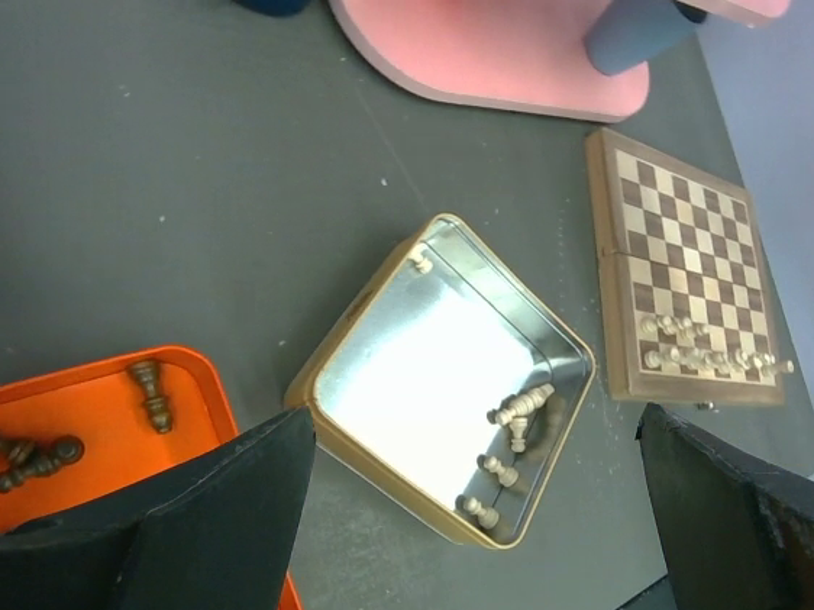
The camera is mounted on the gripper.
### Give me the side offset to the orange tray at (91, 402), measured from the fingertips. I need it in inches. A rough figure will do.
Left by 8 inches.

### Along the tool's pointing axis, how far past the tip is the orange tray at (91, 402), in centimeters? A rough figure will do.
9 centimeters.

